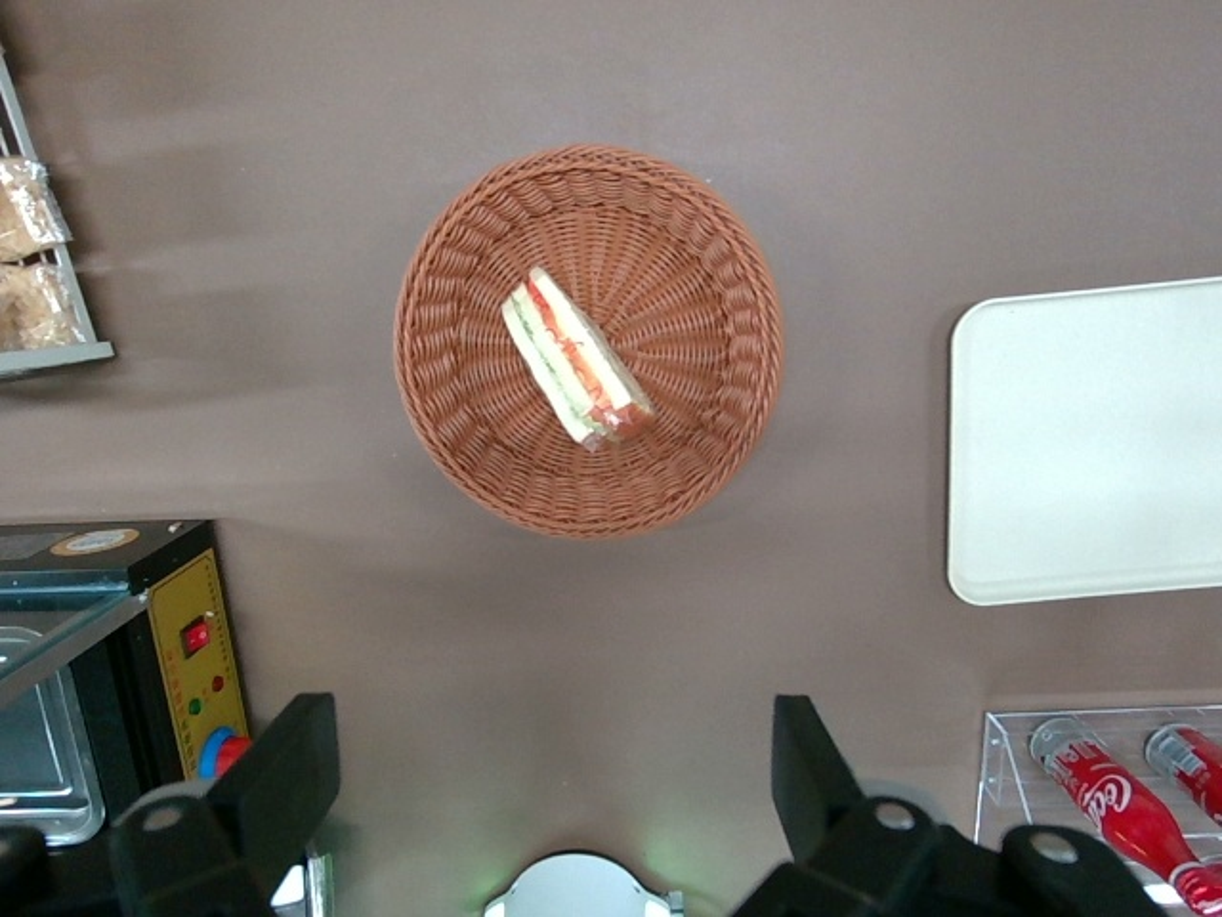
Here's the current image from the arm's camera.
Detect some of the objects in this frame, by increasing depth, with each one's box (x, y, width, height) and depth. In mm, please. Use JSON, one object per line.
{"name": "wrapped sandwich", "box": [502, 267, 153, 184], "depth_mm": 500}
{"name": "black yellow toaster oven", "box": [0, 522, 248, 322], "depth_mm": 549}
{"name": "packaged bread", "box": [0, 264, 84, 88], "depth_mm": 572}
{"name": "red soda bottle", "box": [1031, 716, 191, 199], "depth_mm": 580}
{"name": "round wicker basket", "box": [395, 145, 388, 394], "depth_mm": 582}
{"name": "white rectangular tray", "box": [947, 279, 275, 327], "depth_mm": 623}
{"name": "clear plastic bin", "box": [974, 705, 248, 210], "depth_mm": 708}

